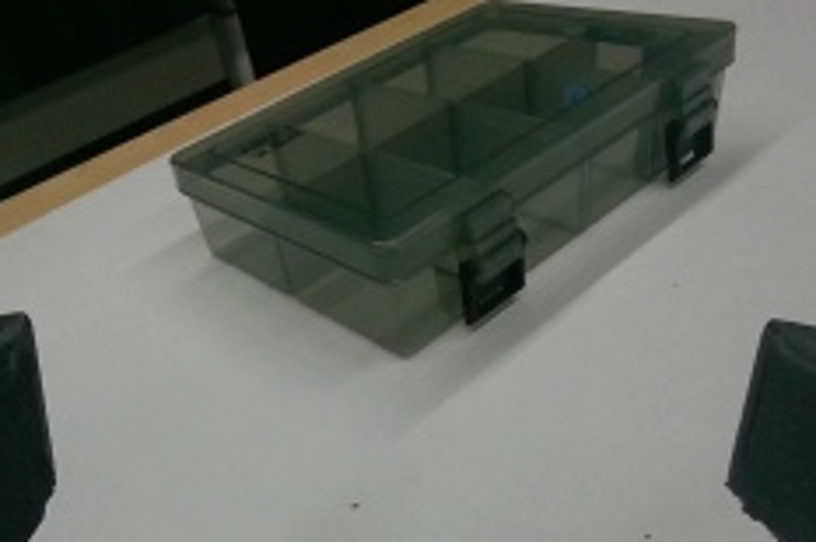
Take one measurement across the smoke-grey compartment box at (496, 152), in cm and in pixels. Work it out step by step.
Real span ≈ 21.5 cm
Edges: (255, 273), (734, 34)
Span in the image = √((734 - 255)² + (273 - 34)²) = 535 px
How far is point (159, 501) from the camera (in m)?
0.23
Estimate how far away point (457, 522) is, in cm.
20.1
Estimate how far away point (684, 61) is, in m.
0.29
